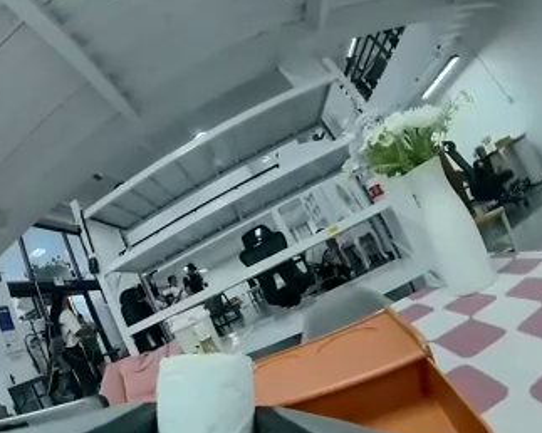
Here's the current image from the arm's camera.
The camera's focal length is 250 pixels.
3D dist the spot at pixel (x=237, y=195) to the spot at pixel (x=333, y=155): 0.64 m.
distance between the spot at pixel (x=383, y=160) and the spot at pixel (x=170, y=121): 2.28 m.
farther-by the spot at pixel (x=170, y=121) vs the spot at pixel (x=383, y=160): 1.82 m.
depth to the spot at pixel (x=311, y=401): 0.20 m.
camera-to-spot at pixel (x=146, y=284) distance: 1.86 m.
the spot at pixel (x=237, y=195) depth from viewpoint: 1.46 m.
